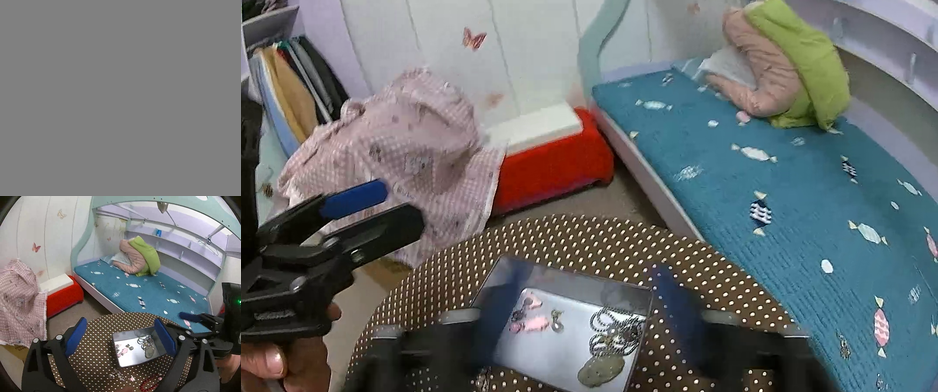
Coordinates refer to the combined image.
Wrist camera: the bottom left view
Input: Is the worktop at pixel 96,356 more distant from the camera than 40 cm?
Output: no
Input: Is the point at 75,223 more remote from the camera than the tray at pixel 137,357?
Output: yes
Input: What is the depth value of the point at 75,284, in centimeters? Answer in a sentence.
Output: The depth is 106.7 cm.
